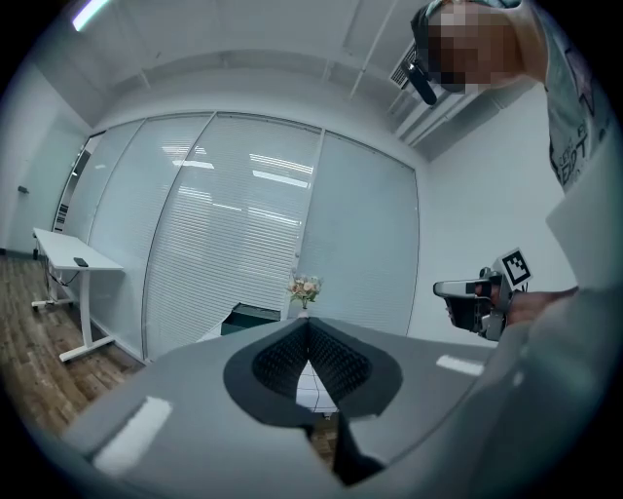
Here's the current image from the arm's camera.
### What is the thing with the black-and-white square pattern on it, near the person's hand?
It is a handheld gripper device with a square marker attached.

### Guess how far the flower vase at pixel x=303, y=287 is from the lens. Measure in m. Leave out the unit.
0.70

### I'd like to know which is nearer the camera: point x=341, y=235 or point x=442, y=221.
point x=341, y=235

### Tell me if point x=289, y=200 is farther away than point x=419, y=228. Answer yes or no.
No.

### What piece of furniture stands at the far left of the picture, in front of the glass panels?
A white table

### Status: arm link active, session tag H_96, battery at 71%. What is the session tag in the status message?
H_96

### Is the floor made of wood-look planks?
Yes, it is.

